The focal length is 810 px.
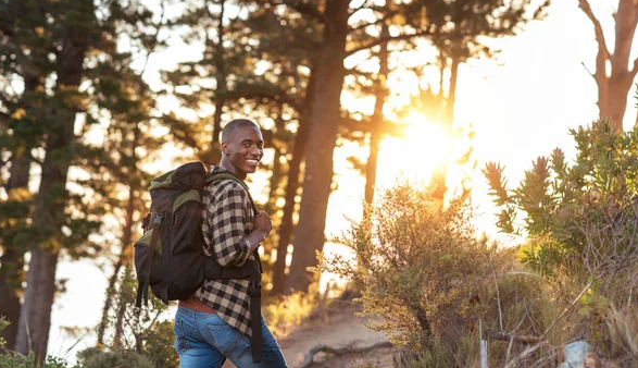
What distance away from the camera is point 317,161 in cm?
1808

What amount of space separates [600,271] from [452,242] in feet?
3.61

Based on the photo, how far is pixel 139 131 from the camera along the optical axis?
78.1ft

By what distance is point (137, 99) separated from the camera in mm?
19832

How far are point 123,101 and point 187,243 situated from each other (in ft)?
50.6

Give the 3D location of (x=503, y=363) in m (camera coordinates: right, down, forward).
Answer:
(1.23, 1.19, 5.41)

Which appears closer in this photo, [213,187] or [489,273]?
[213,187]

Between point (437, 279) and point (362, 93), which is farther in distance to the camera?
point (362, 93)

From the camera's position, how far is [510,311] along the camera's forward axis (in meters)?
6.13

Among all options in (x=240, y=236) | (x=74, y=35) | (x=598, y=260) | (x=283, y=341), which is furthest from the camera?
(x=74, y=35)

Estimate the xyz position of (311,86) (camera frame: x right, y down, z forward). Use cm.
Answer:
(-20, -257, 2148)

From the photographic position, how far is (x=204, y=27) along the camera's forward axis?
21.6m

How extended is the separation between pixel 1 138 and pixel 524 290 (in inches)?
616

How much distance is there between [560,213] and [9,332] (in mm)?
18305

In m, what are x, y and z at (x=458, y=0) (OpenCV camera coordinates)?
(2.72, -3.58, 15.92)

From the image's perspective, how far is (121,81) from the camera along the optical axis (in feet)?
66.1

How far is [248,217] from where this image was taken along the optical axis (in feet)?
14.1

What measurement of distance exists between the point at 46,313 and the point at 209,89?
279 inches

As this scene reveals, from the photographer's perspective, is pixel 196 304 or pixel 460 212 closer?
pixel 196 304

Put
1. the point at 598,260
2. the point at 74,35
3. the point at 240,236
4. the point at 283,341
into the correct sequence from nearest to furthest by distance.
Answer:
the point at 240,236 → the point at 598,260 → the point at 283,341 → the point at 74,35

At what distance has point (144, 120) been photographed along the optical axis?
19958 millimetres

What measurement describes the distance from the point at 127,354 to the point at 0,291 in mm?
14745

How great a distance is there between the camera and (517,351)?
554 centimetres
